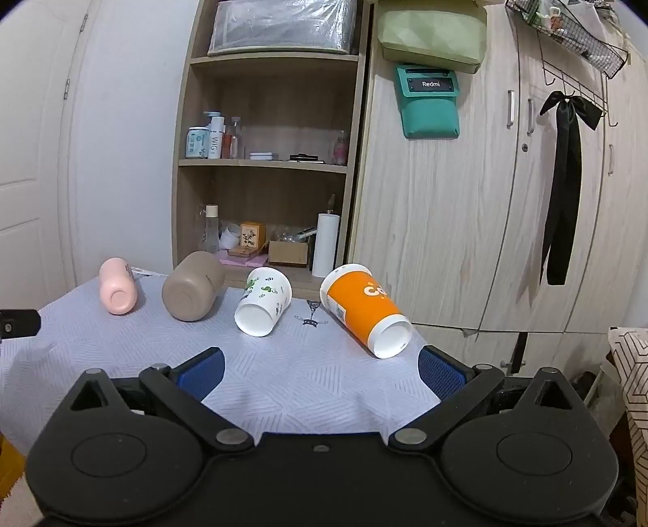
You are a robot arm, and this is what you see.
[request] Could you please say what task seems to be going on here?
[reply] Possibly picking up or uprighting cups.
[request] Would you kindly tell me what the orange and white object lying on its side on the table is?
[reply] It appears to be a paper cup.
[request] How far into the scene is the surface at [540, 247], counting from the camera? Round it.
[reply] 66 centimeters
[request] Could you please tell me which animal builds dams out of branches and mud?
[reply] The beaver.
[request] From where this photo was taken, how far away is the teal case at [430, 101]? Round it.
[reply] 54 centimeters
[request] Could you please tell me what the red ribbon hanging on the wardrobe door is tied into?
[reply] A bow, but the ribbon is black.
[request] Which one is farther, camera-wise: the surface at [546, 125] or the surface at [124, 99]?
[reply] the surface at [124, 99]
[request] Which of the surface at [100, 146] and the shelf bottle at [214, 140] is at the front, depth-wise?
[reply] the shelf bottle at [214, 140]
